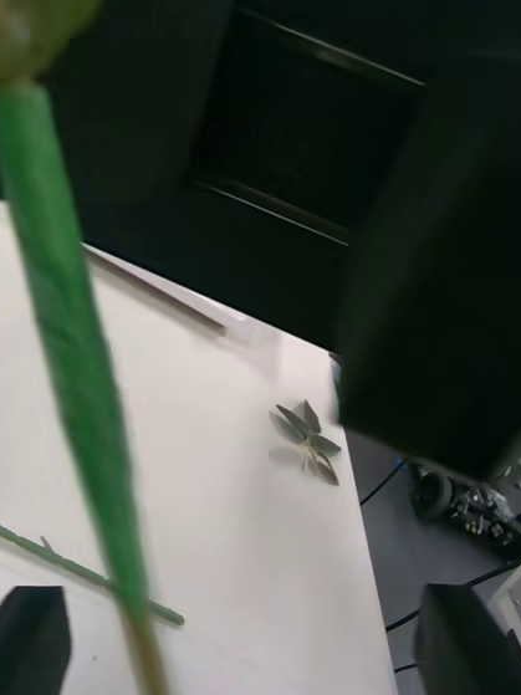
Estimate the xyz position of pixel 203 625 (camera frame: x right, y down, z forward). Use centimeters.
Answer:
(-4.2, 20.7, 35.3)

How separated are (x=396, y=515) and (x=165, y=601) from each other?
1960mm

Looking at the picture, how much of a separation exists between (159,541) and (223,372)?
0.301 m

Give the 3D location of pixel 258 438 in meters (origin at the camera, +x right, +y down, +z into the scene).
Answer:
(-0.003, 0.109, 0.585)

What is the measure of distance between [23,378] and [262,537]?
10.68 inches

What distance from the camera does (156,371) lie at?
0.577m

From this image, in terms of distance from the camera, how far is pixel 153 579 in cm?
36.0

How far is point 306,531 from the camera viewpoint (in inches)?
19.76

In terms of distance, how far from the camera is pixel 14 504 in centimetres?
34.5

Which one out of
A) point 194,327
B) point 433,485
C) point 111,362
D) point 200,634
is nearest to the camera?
point 200,634

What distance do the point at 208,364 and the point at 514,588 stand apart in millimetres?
416

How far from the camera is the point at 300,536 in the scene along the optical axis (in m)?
0.489

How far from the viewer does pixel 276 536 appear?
470 millimetres

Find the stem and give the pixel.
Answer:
(67, 369)

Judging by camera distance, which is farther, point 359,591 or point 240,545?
point 359,591

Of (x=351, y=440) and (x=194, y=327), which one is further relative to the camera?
(x=351, y=440)

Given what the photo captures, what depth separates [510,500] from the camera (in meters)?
2.521

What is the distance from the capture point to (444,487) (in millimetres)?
2158
